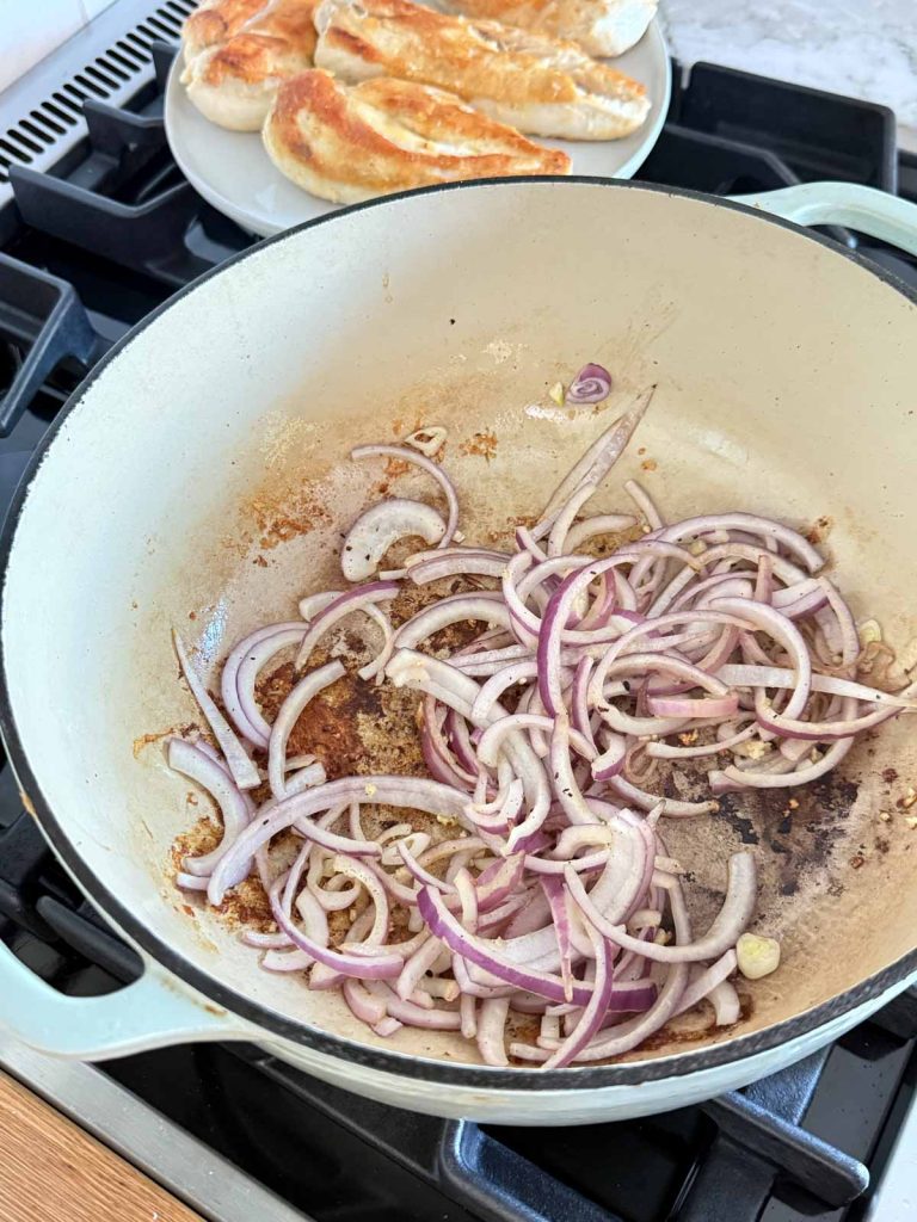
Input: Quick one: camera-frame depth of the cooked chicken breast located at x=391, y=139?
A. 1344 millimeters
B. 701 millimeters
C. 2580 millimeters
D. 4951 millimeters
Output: B
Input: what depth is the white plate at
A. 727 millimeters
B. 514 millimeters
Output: A
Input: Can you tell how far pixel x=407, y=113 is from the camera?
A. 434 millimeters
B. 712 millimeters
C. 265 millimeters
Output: B
